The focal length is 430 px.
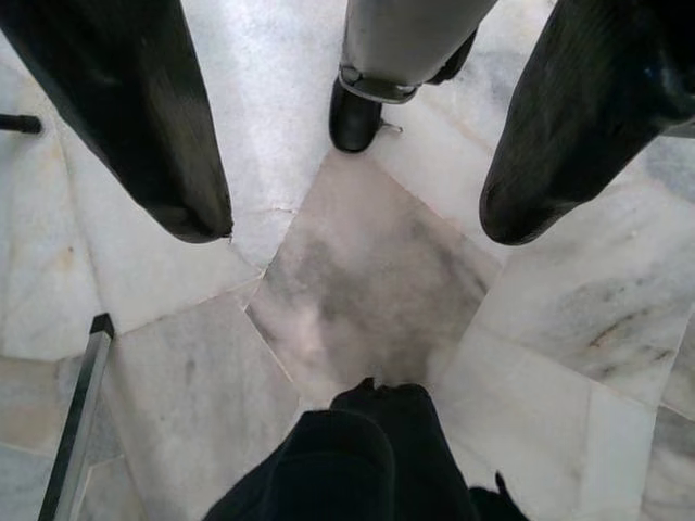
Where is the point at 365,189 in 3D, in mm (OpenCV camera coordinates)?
(25, -110, 628)

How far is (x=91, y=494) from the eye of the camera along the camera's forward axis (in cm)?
64.9

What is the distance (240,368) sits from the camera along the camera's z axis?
647 millimetres

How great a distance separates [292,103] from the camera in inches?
23.92

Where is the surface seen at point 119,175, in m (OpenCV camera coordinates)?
(-0.036, -0.014, 0.068)

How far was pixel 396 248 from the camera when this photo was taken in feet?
2.100

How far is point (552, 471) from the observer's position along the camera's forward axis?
0.699m

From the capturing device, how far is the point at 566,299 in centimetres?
66.9

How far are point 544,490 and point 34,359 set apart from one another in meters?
0.813

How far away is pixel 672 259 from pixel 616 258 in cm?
9.5

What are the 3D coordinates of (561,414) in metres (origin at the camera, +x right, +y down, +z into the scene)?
(0.341, 0.237, 0.689)

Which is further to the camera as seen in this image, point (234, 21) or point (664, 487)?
point (664, 487)

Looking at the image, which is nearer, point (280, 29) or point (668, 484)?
point (280, 29)

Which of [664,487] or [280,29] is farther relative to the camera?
[664,487]

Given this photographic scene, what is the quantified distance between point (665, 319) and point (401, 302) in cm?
42.9

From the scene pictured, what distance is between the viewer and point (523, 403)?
681 mm

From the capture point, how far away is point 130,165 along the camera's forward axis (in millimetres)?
66

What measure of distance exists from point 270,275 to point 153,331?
0.628ft

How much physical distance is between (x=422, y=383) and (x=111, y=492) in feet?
1.638

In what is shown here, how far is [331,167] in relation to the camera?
622 mm

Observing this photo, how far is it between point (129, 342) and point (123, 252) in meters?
0.132
